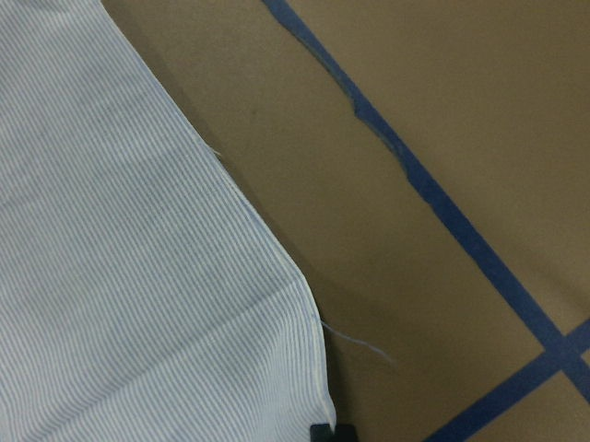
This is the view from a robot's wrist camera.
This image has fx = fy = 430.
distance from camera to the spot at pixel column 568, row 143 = 19.6cm
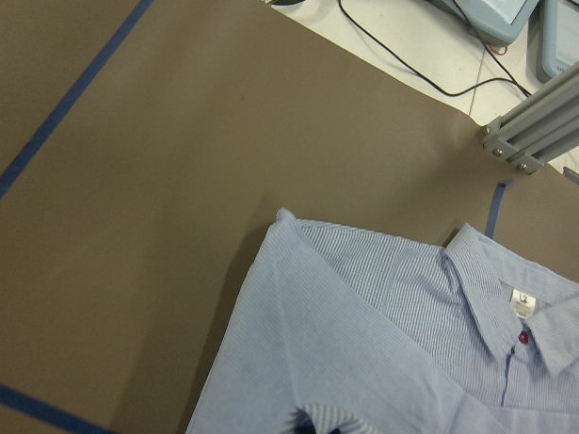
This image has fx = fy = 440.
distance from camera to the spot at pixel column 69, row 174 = 33.2cm
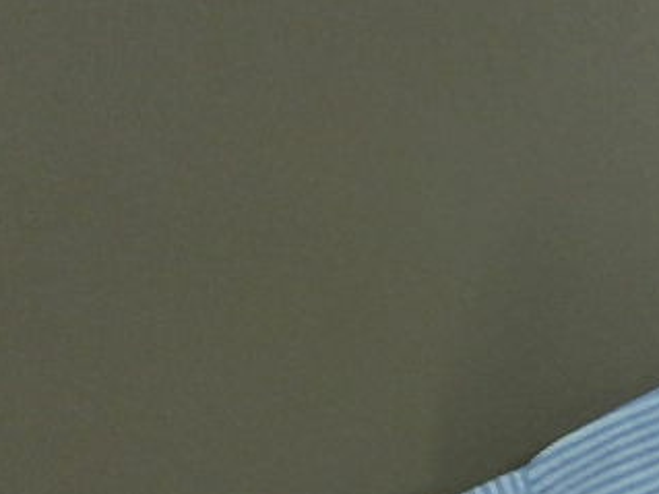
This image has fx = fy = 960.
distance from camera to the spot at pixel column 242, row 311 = 17.9cm
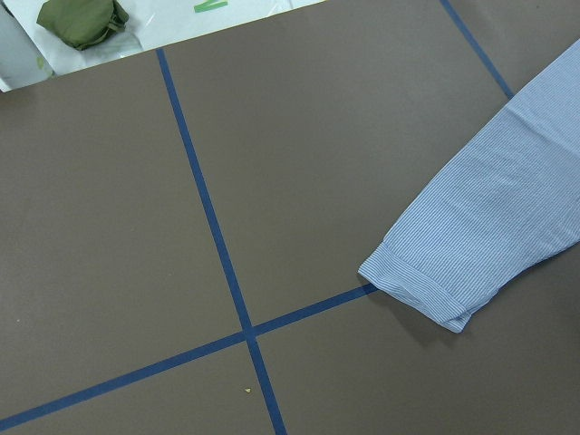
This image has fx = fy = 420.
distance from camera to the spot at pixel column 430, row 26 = 57.7cm
